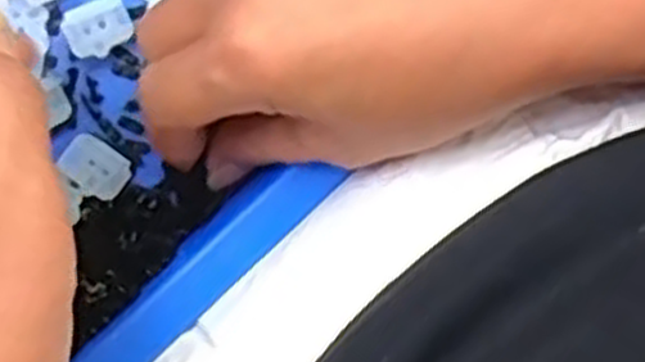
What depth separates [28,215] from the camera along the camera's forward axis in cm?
23.7

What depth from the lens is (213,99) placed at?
0.906 ft

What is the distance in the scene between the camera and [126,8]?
342 millimetres

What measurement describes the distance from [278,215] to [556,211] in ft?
0.320

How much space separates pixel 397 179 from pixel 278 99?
5.3 centimetres

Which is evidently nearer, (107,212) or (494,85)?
(494,85)

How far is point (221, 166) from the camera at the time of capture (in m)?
0.327

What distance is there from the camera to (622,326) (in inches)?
7.43

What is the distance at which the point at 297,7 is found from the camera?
0.261 metres

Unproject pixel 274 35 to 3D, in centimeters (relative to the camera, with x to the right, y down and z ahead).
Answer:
(-1.2, -3.8, 26.2)

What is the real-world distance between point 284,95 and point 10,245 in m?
0.080

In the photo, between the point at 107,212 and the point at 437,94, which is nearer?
the point at 437,94

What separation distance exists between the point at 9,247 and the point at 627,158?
15.5cm

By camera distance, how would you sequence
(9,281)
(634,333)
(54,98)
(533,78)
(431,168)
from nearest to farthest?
(634,333)
(9,281)
(533,78)
(431,168)
(54,98)

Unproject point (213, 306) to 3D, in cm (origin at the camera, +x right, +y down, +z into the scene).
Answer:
(-3.3, 3.8, 30.9)

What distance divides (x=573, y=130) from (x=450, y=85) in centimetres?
4.5

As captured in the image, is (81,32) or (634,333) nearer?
(634,333)

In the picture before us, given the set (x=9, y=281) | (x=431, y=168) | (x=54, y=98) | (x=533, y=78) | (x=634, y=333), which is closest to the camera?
(x=634, y=333)

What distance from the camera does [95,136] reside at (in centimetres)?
33.6

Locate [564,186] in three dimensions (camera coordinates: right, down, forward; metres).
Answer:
(0.062, 0.001, 0.260)

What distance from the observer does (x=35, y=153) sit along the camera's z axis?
0.814 ft

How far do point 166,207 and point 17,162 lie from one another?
9.8 cm

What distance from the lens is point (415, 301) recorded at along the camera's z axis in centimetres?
25.4
